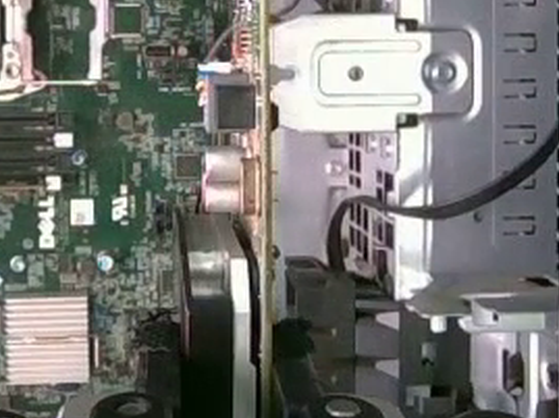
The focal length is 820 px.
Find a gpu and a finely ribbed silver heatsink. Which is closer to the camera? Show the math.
Gpu: at (215, 323), depth: about 13.6 cm
Finely ribbed silver heatsink: at (42, 340), depth: about 41.0 cm
Compare the depths: 13.6 < 41.0
Closer to the camera: gpu
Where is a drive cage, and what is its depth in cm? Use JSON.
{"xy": [483, 75], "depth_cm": 33.8}
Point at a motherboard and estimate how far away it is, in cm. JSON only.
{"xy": [55, 159], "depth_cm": 41.1}
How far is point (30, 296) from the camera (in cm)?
40.9
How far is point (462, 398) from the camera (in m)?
0.340
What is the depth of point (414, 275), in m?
0.339
